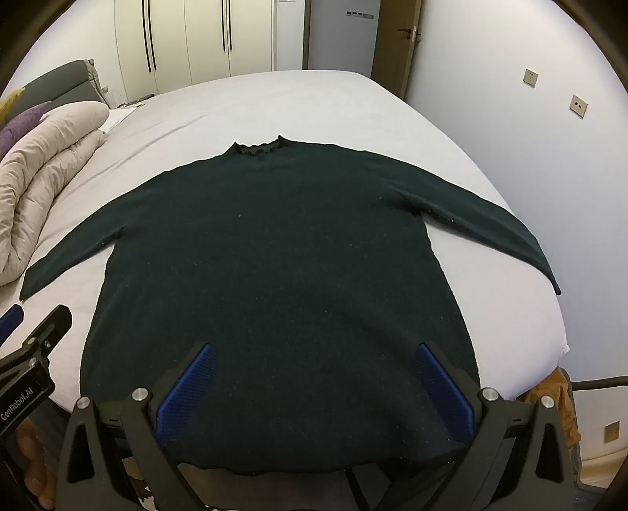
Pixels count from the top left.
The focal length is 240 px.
**Question:** Please determine whether the spot at pixel (339, 218) is closer to the camera than the spot at pixel (146, 334). Yes or no?
**Answer:** no

**Question:** Quick one: the spot at pixel (452, 403) or the spot at pixel (513, 343), which is farther out from the camera?
**Answer:** the spot at pixel (513, 343)

**Question:** Guess how far the dark green long-sleeved sweater near (283, 252) is from the lens.
**Answer:** 28.0 centimeters

**Question:** The spot at pixel (505, 161) is how far from the camera?
**Answer:** 104.2 centimeters

**Question:** Please compare the spot at pixel (381, 184) and the spot at pixel (289, 428) and say which is nearer to the camera.
**Answer:** the spot at pixel (289, 428)

**Question:** How far apart are the spot at pixel (146, 334) and the spot at pixel (452, 403) in real space, point to point?
**Answer:** 27.3 centimeters

